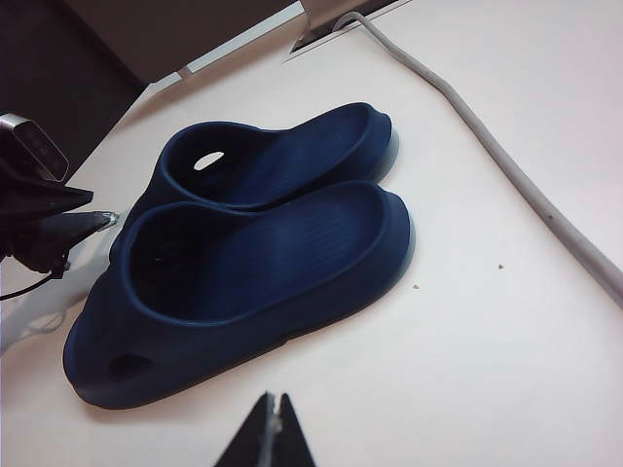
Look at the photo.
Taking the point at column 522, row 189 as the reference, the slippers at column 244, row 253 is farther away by 6.8 centimetres.
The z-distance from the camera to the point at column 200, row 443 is 23.9 centimetres.
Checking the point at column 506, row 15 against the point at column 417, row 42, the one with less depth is the point at column 506, row 15.
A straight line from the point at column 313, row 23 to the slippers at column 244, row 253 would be 45.7 centimetres long.
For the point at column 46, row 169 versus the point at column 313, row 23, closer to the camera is the point at column 46, row 169.
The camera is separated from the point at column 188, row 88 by 79.4 centimetres.
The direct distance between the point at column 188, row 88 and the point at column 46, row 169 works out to 41.9 centimetres.
